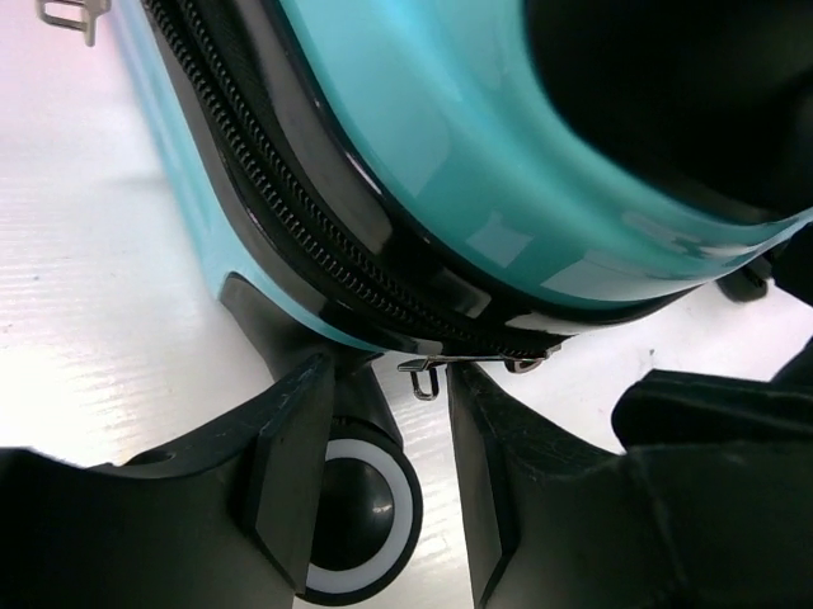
The lateral shift required before the jaws line up with the black zipper track is 0.012 m right.
Judging by eye, the black zipper track is 0.128 m from the camera.
